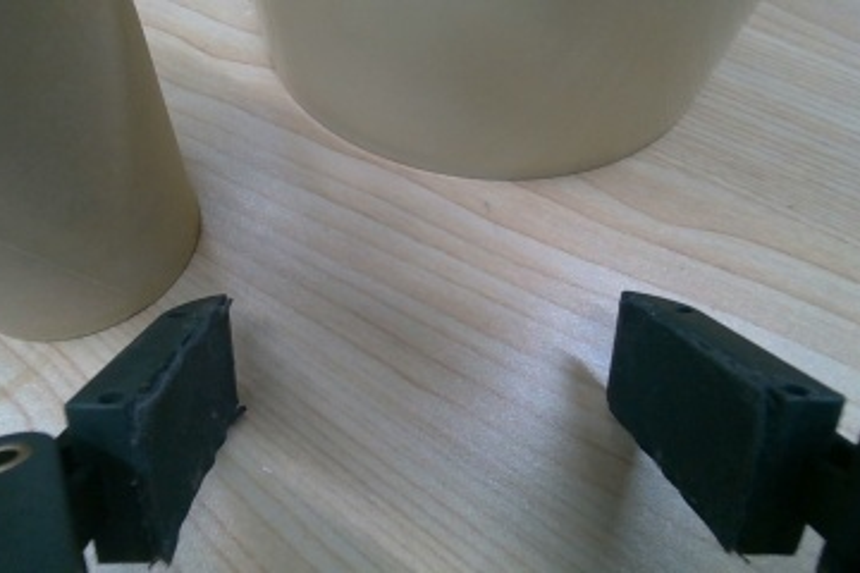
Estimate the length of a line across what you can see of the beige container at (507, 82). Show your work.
Actual size ≈ 10.3 cm
Opposite edges: (290, 90), (696, 90)
Size in pixels = 696 - 290 = 406 px
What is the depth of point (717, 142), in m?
0.137
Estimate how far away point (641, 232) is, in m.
0.123
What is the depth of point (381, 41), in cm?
10.8
